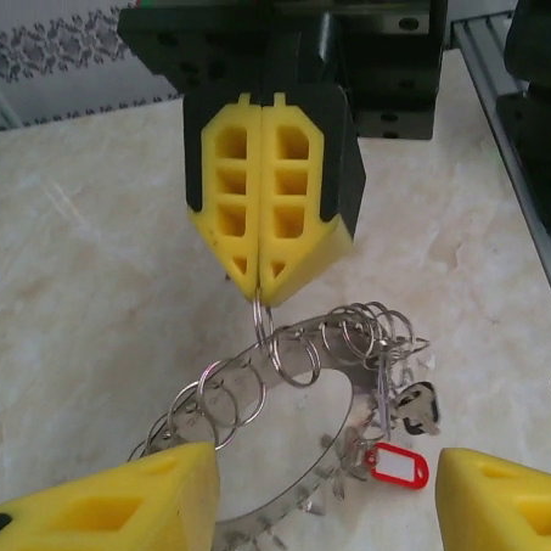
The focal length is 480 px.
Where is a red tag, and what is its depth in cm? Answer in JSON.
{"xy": [395, 465], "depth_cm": 29.2}
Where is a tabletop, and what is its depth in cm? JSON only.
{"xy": [78, 269], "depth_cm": 48.9}
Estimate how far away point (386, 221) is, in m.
0.45
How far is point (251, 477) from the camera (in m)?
0.32
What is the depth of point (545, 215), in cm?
40.7
